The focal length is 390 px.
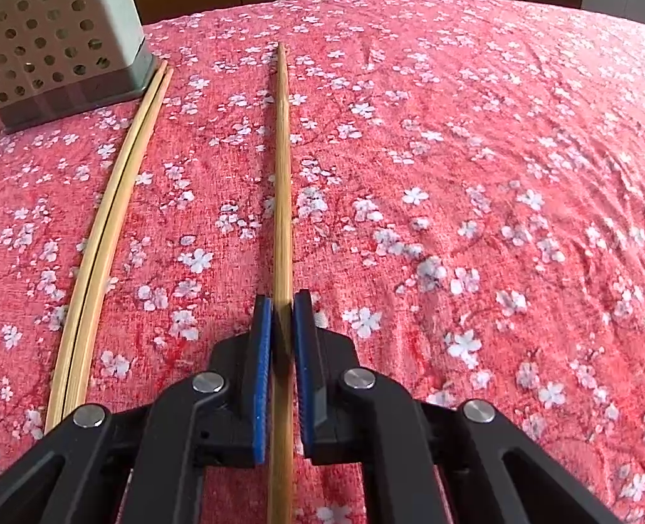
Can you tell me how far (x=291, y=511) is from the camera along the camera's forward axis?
0.10 meters

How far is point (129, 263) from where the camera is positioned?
0.14 metres

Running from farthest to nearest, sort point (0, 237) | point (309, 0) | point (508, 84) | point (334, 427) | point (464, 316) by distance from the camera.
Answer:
point (309, 0), point (508, 84), point (0, 237), point (464, 316), point (334, 427)

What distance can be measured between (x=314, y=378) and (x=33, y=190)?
0.19m

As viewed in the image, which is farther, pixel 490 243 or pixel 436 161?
pixel 436 161

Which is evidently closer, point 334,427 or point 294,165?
point 334,427

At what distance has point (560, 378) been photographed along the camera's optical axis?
11.2cm

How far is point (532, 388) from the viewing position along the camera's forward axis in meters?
0.11

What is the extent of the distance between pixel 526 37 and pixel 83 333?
1.159 feet

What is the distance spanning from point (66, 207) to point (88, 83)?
9.5 cm

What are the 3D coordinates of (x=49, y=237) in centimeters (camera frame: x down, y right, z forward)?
(-0.8, -13.1, 15.3)

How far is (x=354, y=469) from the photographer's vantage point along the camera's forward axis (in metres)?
0.10

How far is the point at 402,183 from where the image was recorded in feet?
0.53

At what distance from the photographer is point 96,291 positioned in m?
0.13

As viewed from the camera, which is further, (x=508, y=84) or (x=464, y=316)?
(x=508, y=84)

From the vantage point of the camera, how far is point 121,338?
12.7 cm

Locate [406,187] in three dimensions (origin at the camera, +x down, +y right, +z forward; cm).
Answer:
(-3.1, 3.6, 16.1)

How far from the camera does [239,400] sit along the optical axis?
80 millimetres

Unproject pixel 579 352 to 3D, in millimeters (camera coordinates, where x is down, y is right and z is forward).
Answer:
(36, 94, 116)

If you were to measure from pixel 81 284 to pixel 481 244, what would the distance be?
0.521 feet

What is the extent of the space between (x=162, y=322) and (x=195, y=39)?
23.0cm

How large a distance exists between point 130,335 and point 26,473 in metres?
0.08

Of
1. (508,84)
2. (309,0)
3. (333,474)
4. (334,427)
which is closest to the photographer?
(334,427)
